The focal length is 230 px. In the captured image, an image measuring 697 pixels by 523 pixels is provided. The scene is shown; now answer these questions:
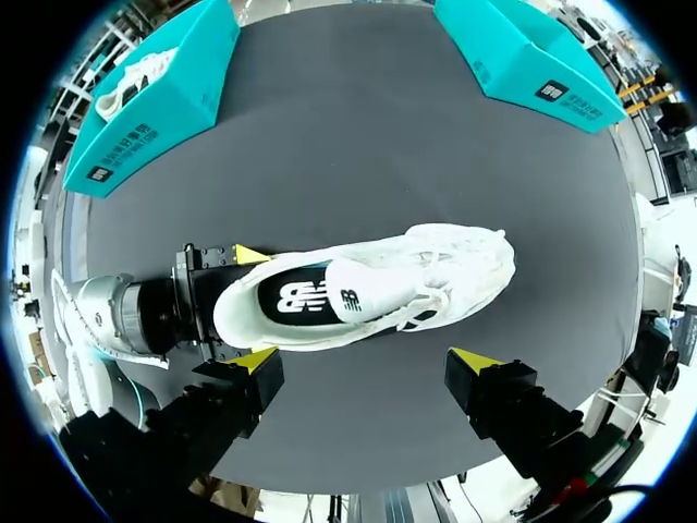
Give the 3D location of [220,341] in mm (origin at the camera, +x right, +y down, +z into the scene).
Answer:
(-157, 80, 203)

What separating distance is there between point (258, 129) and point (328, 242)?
0.19m

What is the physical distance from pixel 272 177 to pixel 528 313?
1.284 feet

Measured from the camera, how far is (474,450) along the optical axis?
276mm

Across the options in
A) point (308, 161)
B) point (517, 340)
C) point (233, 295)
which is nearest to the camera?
point (233, 295)

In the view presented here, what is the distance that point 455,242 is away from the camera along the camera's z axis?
190 mm

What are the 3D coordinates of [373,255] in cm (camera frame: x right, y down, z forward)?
(0.6, -1.0, 17.7)

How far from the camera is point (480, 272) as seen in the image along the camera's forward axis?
0.19 m

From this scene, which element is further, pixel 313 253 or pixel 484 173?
pixel 484 173

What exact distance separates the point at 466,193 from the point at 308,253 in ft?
0.67

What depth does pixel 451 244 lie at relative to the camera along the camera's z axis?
0.611ft

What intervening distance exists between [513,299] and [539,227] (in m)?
0.12

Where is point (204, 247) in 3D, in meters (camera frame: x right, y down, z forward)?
(-0.209, -0.026, 0.242)

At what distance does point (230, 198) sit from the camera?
241 mm

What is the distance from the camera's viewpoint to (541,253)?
26.5 cm

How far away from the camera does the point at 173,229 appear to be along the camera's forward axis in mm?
238

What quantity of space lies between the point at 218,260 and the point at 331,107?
232mm

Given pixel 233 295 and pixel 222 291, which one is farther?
pixel 222 291

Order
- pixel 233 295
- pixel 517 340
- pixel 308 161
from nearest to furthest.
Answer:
pixel 233 295
pixel 308 161
pixel 517 340

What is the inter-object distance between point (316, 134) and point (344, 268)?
18.6cm

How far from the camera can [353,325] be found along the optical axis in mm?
194

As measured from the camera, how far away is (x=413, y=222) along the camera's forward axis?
25.4 centimetres

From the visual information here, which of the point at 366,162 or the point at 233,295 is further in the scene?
the point at 366,162
